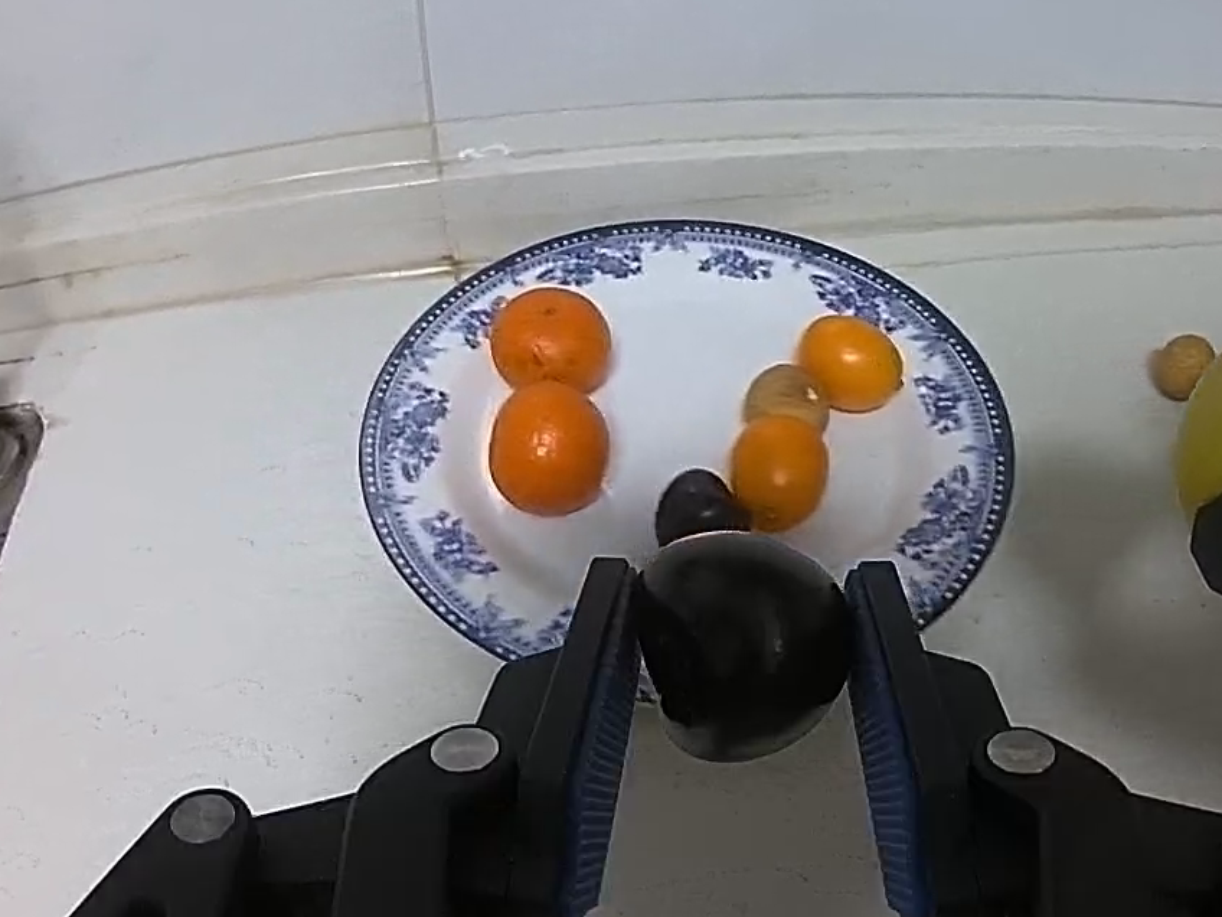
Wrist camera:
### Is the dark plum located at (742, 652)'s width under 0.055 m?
yes

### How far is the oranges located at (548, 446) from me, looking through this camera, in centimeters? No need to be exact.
roughly 25 cm

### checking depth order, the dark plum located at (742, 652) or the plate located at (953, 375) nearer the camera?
the dark plum

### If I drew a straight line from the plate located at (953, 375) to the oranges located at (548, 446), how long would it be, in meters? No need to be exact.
roughly 0.15 m

